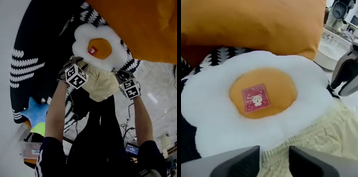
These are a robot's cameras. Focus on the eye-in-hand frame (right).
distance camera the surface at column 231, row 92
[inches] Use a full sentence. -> The depth of the surface at column 231, row 92 is 5.4 inches.
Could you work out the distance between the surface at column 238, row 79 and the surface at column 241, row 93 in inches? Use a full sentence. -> A string stretched from the surface at column 238, row 79 to the surface at column 241, row 93 would measure 1.4 inches.
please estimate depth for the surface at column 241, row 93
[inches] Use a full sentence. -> Relative to the camera, the surface at column 241, row 93 sits at a depth of 5.3 inches.
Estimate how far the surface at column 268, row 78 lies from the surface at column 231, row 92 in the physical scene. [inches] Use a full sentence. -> The distance of the surface at column 231, row 92 from the surface at column 268, row 78 is about 2.8 inches.
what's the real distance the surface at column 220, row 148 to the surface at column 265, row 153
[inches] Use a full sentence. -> Taking depth into account, the surface at column 220, row 148 and the surface at column 265, row 153 are 2.6 inches apart.
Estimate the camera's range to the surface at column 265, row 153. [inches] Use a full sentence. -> The surface at column 265, row 153 has a depth from the camera of 4.0 inches.
